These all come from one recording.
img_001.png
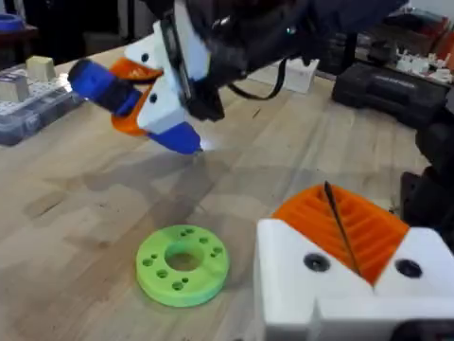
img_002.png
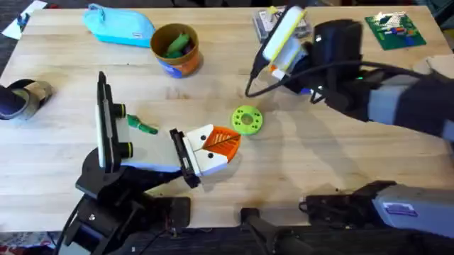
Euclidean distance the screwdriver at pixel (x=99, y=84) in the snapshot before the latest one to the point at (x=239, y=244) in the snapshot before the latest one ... 0.22 metres
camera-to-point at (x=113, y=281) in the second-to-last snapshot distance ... 0.33 metres
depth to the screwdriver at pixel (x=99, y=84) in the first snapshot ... 0.34 metres
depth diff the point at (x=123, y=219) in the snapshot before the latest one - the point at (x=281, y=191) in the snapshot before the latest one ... -0.08 metres
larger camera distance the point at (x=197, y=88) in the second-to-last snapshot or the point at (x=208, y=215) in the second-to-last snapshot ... The point at (x=208, y=215) in the second-to-last snapshot
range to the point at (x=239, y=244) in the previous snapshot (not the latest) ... 0.38 metres
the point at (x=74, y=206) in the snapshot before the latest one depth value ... 0.40 metres
